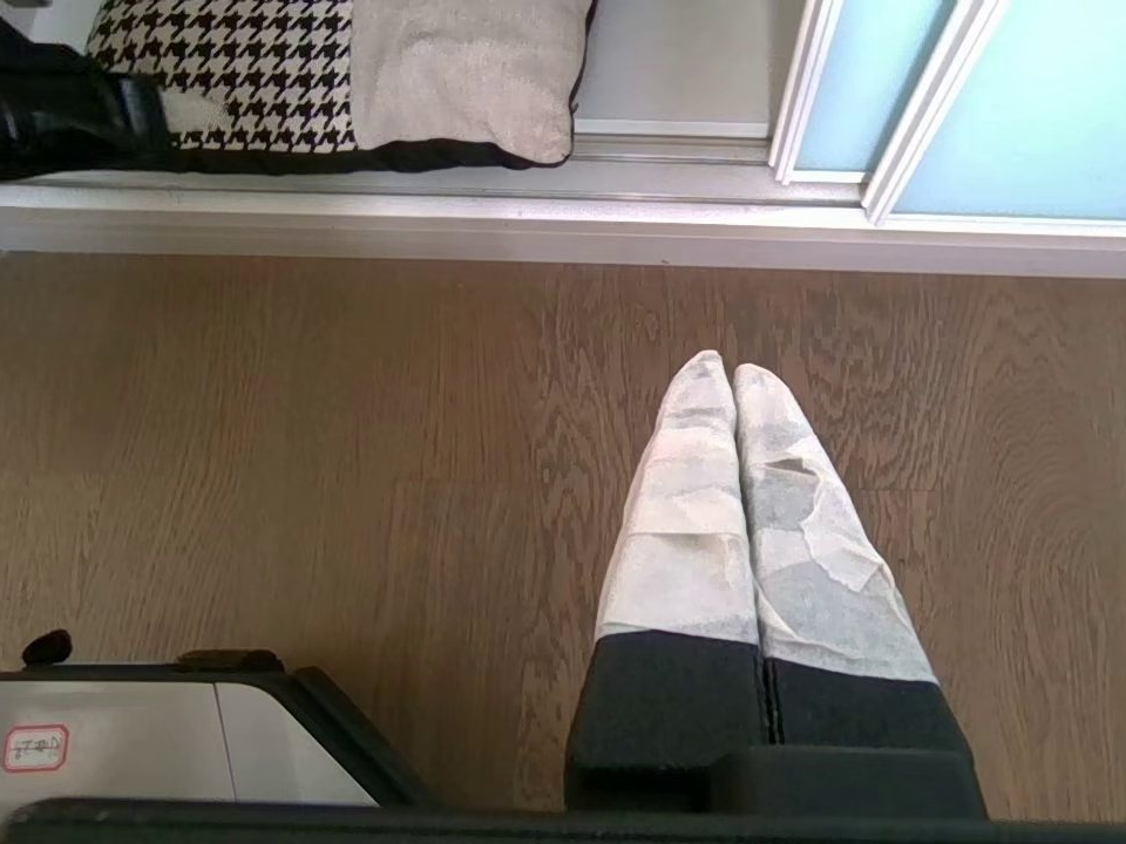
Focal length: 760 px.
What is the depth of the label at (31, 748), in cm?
41.6
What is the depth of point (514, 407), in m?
0.76
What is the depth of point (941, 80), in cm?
53.8
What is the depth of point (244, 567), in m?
0.71
